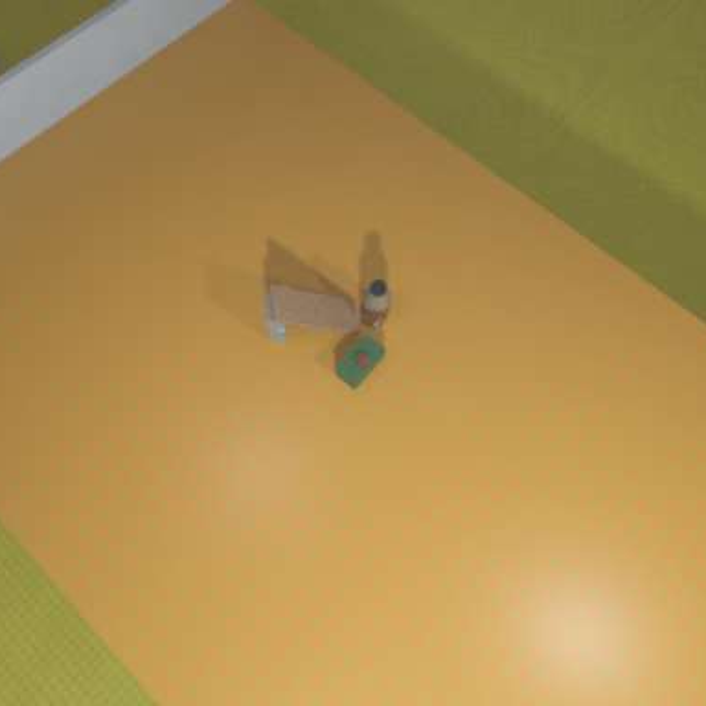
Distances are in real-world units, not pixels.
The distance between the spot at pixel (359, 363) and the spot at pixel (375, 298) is 4.8 in.
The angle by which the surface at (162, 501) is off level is 0°.
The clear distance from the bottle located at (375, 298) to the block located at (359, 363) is 1.3 in.
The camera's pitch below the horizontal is 68°.
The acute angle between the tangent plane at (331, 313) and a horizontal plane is 35°.
